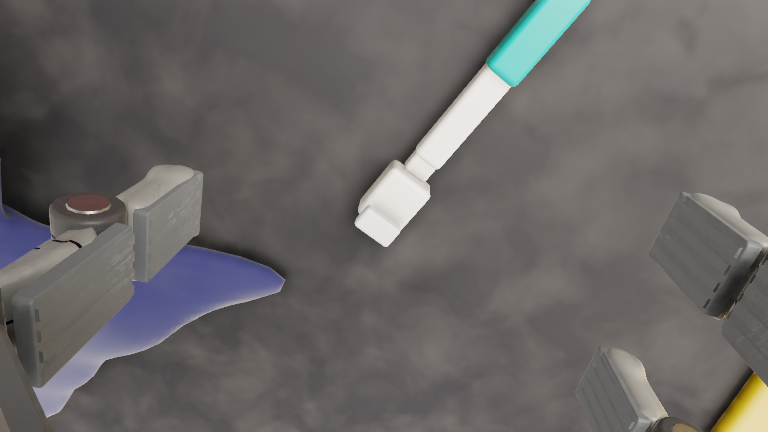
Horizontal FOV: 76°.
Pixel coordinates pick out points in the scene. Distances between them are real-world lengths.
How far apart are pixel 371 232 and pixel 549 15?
0.432 feet

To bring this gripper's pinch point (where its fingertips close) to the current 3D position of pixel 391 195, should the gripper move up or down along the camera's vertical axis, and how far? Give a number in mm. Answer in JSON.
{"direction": "up", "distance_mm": 21}

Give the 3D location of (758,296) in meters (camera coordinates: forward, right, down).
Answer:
(0.099, 0.076, 0.016)

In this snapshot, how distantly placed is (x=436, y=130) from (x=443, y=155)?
1.3 centimetres

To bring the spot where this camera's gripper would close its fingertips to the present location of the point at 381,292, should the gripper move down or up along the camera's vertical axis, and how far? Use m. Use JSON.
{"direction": "down", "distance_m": 0.036}

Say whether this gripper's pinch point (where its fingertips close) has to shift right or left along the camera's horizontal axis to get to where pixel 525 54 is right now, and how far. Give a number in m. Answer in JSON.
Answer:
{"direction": "right", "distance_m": 0.056}

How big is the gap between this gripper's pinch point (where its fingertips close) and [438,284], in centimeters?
15.4

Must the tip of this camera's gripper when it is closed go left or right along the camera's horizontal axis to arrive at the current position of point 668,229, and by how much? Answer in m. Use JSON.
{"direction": "right", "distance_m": 0.068}

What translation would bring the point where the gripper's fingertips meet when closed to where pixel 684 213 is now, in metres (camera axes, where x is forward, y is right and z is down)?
(-0.019, 0.069, -0.011)

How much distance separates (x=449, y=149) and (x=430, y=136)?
0.038ft

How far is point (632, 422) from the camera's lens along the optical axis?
129mm

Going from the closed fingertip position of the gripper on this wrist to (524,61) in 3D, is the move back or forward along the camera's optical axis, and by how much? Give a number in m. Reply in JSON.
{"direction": "forward", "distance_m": 0.079}

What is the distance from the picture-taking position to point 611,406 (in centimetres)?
14.0

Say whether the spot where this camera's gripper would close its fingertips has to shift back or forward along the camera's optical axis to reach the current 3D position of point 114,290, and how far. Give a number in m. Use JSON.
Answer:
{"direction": "back", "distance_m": 0.041}

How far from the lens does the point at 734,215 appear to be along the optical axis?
0.119 metres

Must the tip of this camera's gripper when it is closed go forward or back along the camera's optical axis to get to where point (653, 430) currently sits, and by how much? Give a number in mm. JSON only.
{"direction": "back", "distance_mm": 18}

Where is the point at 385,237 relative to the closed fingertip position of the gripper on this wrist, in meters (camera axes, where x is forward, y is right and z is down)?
(0.109, -0.008, 0.001)

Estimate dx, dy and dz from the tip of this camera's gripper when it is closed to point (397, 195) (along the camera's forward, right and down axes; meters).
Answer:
(0.108, -0.002, -0.021)

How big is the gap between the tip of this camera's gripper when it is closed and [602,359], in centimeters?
6.8

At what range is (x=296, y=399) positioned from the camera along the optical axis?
0.342 meters
